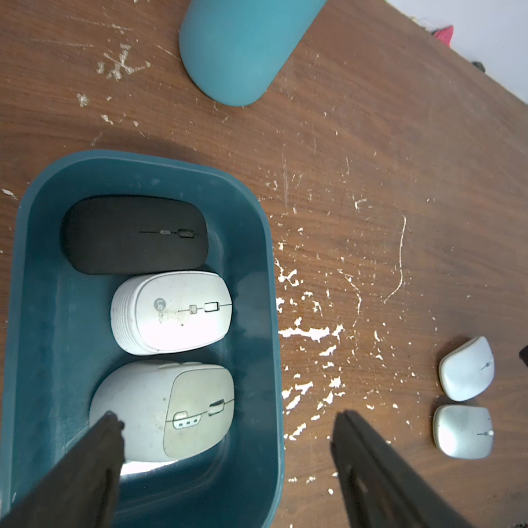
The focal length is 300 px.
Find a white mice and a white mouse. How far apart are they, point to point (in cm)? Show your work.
White mice: pixel (462, 422), depth ~ 35.9 cm
White mouse: pixel (467, 367), depth ~ 37.7 cm
Gap across the image ~ 6.1 cm
Depth gap = 37.7 - 35.9 = 1.8 cm
Distance = sqrt(gap across the image**2 + depth gap**2) = sqrt(6.1**2 + 1.8**2) = 6.4 cm
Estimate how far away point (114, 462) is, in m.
0.088
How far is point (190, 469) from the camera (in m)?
0.236
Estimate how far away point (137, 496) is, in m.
0.217
